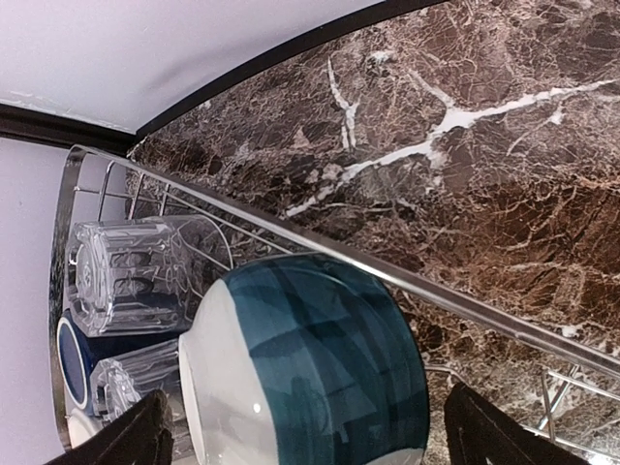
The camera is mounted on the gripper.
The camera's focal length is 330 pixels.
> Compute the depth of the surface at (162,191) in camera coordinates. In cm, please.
31.0 cm
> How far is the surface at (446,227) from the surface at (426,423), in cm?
11.1 cm
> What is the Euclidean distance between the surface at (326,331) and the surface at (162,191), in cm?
27.4 cm
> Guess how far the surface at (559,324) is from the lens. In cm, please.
13.0 cm
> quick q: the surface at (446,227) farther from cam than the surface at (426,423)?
yes
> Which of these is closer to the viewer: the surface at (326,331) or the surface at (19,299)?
the surface at (326,331)
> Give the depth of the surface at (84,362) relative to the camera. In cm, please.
17.1 cm
